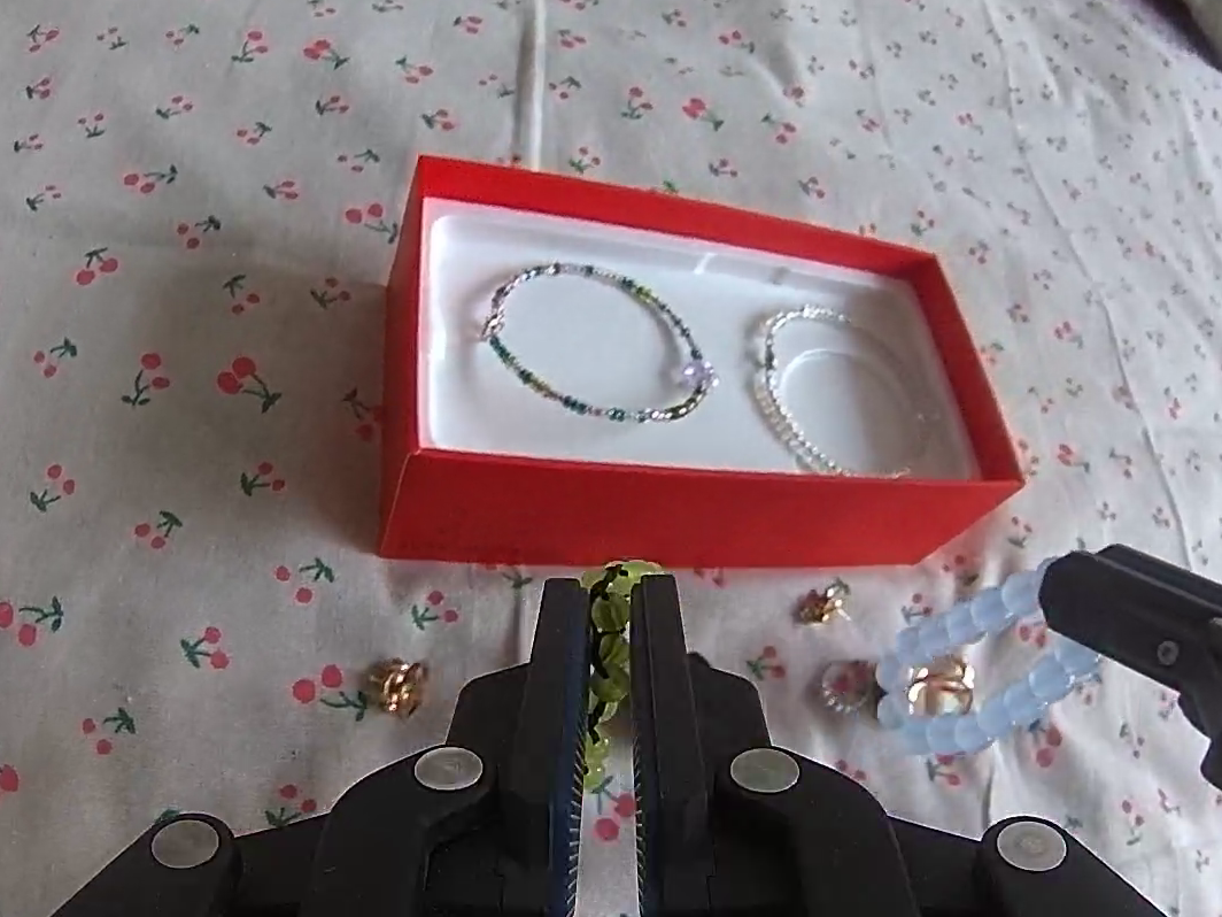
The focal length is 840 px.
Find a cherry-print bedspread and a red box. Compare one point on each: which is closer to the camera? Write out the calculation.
Cherry-print bedspread: at (87, 55), depth ≈ 26.7 cm
Red box: at (450, 507), depth ≈ 19.4 cm
Compare the depths: 19.4 < 26.7
Closer to the camera: red box
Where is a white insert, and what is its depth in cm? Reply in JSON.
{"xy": [879, 408], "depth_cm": 26.4}
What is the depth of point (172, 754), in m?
0.166
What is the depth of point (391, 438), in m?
0.210
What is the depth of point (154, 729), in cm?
16.7
